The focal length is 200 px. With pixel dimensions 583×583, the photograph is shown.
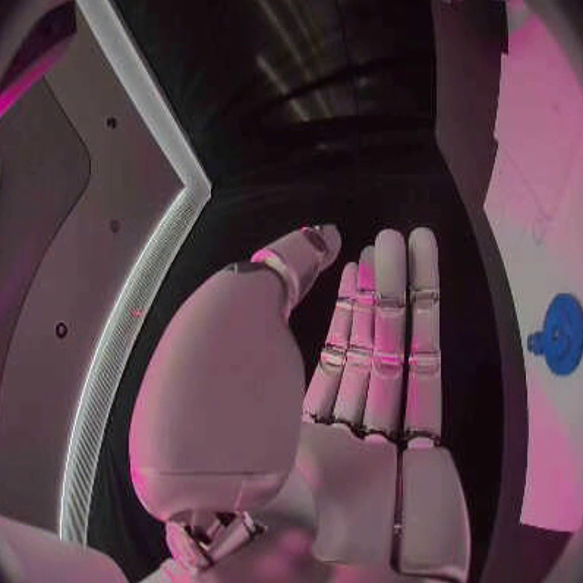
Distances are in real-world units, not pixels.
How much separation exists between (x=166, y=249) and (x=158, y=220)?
23.9cm

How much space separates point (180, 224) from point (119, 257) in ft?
1.829

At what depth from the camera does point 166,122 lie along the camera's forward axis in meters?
1.342

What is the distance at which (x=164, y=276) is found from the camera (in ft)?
4.548

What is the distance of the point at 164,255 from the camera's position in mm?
1409

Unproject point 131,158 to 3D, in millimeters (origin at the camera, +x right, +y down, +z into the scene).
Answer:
(-1277, -875, 1154)

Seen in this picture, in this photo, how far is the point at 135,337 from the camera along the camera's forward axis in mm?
1208

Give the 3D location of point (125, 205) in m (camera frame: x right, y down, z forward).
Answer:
(-1.289, -0.557, 1.174)

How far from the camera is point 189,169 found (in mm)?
1584

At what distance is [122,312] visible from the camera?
1.166 m

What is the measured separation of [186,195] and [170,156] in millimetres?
336

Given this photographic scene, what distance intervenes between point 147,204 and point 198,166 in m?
0.581

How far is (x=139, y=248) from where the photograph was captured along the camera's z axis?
4.311 feet

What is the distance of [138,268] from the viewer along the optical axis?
1.286 meters

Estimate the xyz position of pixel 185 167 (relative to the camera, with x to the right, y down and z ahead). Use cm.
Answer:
(-96.8, -92.4, 154.8)

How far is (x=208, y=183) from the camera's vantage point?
1744 millimetres
